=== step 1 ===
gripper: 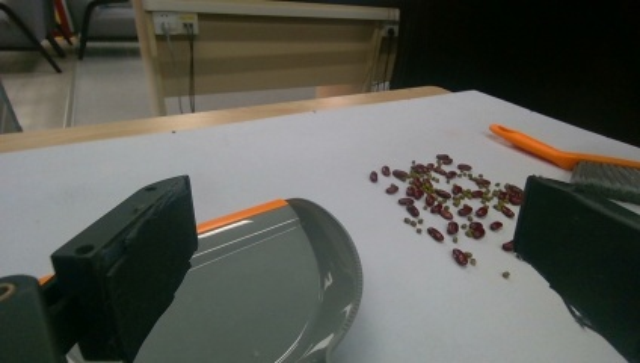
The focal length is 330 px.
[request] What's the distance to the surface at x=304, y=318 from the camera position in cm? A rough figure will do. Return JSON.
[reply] {"value_cm": 19}
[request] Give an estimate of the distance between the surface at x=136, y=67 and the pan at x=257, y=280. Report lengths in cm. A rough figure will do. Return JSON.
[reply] {"value_cm": 350}
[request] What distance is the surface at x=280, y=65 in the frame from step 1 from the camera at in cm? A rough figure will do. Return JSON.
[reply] {"value_cm": 161}
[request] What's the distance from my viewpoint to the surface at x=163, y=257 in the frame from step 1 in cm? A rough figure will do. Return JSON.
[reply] {"value_cm": 7}
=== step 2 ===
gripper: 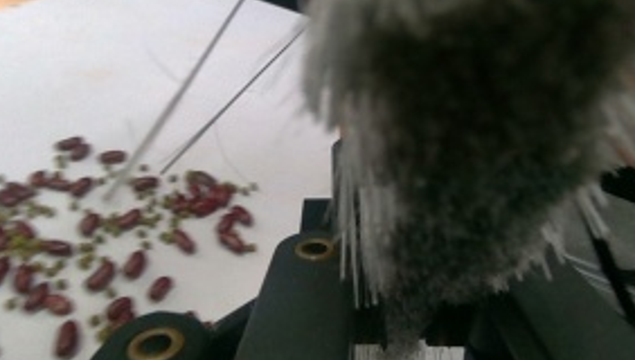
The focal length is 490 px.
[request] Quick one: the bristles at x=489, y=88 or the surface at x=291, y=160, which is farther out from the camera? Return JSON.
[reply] {"value": "surface at x=291, y=160"}
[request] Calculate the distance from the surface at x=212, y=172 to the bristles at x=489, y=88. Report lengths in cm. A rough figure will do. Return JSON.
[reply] {"value_cm": 28}
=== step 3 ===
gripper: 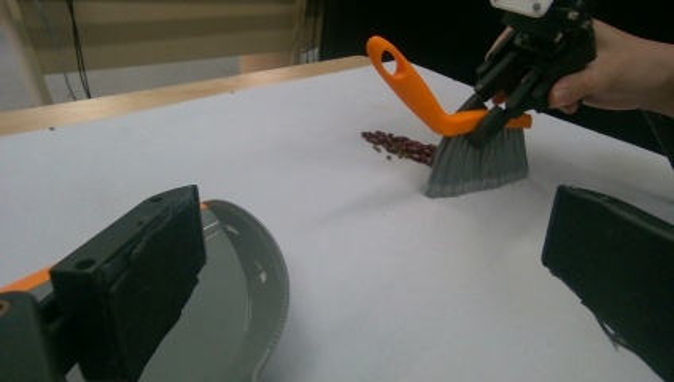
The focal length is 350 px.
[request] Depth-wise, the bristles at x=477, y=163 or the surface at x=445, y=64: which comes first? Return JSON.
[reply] {"value": "bristles at x=477, y=163"}
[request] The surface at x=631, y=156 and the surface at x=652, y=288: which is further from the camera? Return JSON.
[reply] {"value": "surface at x=631, y=156"}
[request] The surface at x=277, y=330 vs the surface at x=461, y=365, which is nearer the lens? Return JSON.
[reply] {"value": "surface at x=277, y=330"}
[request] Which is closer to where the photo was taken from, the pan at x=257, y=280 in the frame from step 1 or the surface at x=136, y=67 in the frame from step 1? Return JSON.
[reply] {"value": "pan at x=257, y=280 in the frame from step 1"}
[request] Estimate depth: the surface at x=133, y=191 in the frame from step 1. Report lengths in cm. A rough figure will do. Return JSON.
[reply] {"value_cm": 28}
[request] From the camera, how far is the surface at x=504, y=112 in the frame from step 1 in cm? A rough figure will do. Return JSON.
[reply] {"value_cm": 59}
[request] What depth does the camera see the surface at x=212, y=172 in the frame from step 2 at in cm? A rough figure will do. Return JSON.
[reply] {"value_cm": 31}
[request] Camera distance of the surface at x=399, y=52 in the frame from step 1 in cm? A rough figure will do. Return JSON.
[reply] {"value_cm": 151}
